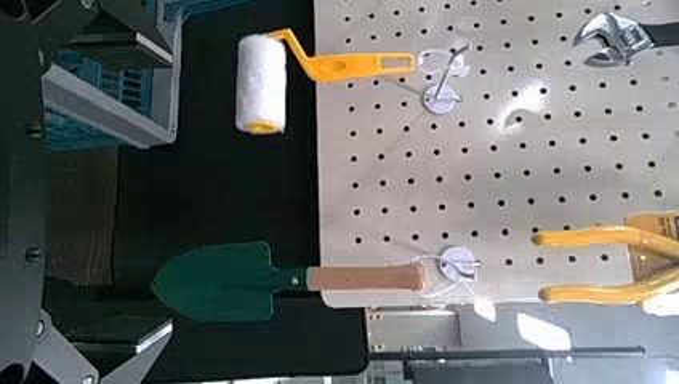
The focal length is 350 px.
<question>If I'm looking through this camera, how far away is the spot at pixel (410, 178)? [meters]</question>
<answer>0.362 meters.</answer>
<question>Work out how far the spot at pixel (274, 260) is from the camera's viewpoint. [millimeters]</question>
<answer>381 millimeters.</answer>
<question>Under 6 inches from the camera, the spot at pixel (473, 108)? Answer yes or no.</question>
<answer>No.</answer>
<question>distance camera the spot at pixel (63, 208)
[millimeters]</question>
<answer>369 millimeters.</answer>
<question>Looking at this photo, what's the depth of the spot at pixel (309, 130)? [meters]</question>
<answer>0.410 meters.</answer>
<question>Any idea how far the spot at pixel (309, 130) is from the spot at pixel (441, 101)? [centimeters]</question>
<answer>15.1 centimeters.</answer>
